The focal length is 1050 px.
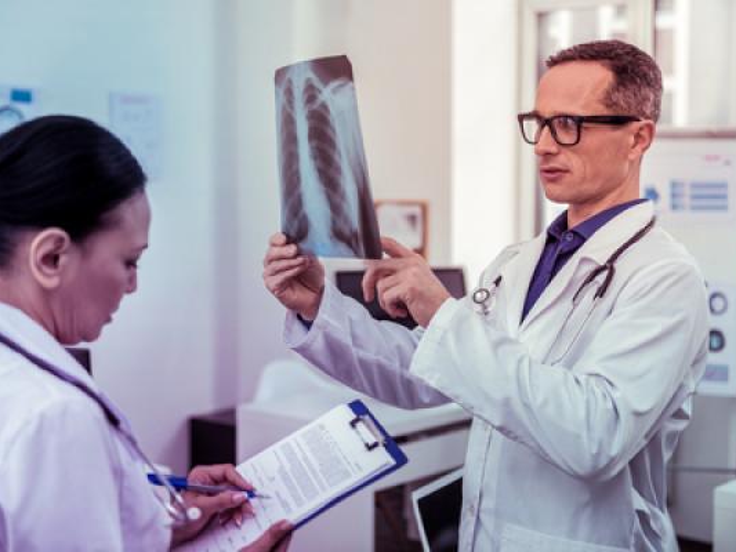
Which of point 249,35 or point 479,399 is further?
point 249,35

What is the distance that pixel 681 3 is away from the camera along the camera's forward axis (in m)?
4.50

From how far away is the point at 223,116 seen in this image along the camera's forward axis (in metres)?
4.38

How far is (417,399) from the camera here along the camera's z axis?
179 centimetres

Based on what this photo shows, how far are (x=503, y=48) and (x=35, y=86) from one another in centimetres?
240

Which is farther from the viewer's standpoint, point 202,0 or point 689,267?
point 202,0

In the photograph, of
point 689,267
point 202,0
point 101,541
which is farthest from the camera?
point 202,0

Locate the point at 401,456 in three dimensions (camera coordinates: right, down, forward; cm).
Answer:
(5, 25, 145)

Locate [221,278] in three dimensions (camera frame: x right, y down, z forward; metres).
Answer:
(-0.61, 0.01, 4.42)

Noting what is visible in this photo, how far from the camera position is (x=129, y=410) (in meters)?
4.03

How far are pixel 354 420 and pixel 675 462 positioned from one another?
10.2 ft

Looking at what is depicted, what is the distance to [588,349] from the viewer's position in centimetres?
153

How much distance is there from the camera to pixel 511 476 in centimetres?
162

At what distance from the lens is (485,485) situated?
1.64 m

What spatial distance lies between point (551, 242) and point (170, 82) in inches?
106

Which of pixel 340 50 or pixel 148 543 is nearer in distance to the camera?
pixel 148 543

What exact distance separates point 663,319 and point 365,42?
3.63m

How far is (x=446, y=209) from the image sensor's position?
16.2 feet

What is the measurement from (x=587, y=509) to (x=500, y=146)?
3812 mm

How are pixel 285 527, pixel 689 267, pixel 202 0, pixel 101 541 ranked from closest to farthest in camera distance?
pixel 101 541 → pixel 285 527 → pixel 689 267 → pixel 202 0

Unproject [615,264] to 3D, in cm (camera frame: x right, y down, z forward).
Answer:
(38, -2, 161)

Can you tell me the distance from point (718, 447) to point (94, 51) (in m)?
2.85

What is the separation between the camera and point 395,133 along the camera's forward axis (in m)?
4.91
